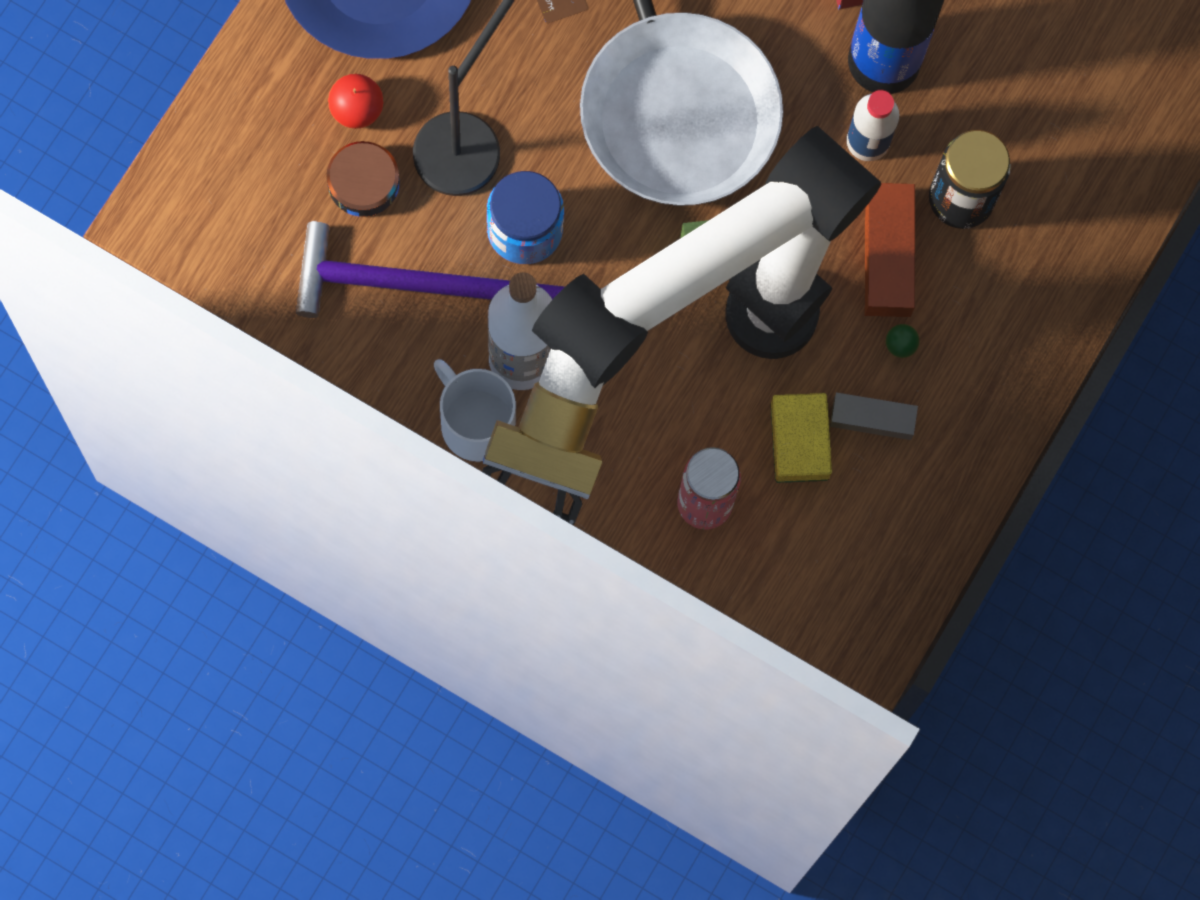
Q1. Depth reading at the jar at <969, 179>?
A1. around 3.75 metres

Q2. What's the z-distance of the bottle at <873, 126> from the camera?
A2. around 3.80 metres

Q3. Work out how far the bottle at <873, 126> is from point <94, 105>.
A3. around 1.41 metres

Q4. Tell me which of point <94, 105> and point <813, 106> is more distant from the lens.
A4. point <94, 105>

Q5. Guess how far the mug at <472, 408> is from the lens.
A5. around 3.81 metres

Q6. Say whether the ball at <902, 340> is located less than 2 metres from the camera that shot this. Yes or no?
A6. no

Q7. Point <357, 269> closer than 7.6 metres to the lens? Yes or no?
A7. yes

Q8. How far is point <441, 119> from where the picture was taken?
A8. around 3.88 metres

